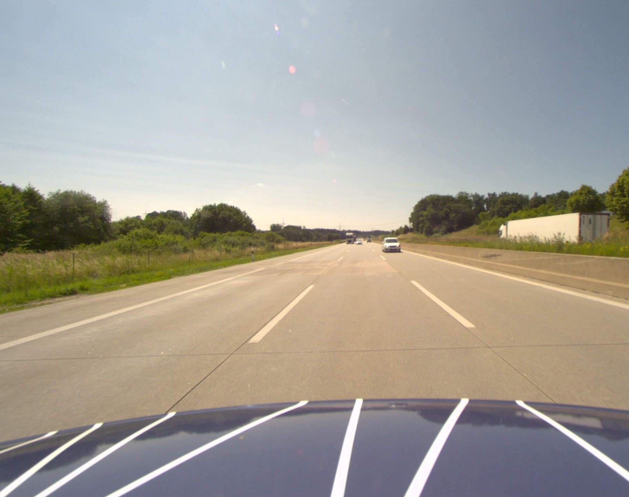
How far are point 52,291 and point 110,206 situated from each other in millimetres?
74392

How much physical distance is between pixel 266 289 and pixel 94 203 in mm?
77694

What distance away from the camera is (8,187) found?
2631 inches

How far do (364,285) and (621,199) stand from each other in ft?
144

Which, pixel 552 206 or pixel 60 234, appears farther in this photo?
pixel 60 234

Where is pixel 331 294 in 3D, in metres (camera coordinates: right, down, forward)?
(0.60, 1.41, 9.56)

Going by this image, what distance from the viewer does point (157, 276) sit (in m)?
17.1

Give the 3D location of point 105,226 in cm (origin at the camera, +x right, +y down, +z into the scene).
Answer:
(-4516, -486, 7681)

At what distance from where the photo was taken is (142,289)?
13.1 meters

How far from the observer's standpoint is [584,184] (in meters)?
44.7

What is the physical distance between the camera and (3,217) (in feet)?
190

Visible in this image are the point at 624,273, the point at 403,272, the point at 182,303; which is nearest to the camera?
the point at 624,273

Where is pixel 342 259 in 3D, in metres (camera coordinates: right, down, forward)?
(2.53, 0.90, 25.64)

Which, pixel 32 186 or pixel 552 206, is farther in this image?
pixel 32 186

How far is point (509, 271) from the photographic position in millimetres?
11561

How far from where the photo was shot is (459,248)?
1841cm

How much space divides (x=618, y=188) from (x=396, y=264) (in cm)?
3861

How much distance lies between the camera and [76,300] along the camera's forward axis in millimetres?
11757

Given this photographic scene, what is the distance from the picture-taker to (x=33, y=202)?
67207mm

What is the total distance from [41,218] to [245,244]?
156ft

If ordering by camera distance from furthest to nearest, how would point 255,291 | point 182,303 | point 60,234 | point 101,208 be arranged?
point 101,208
point 60,234
point 255,291
point 182,303

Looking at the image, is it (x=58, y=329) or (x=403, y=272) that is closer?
(x=58, y=329)

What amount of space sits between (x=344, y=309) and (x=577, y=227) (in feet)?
92.9
